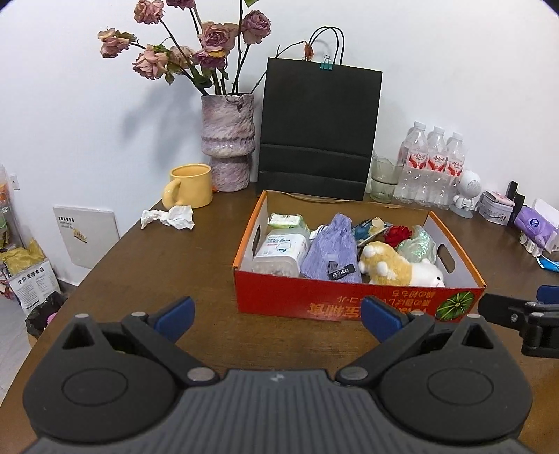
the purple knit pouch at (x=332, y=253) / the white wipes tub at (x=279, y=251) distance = 8.8 centimeters.
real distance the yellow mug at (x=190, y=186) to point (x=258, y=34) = 34.7 centimeters.
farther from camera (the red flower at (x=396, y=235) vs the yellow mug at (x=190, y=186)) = The yellow mug.
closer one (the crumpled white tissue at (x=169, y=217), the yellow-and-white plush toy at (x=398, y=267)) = The yellow-and-white plush toy.
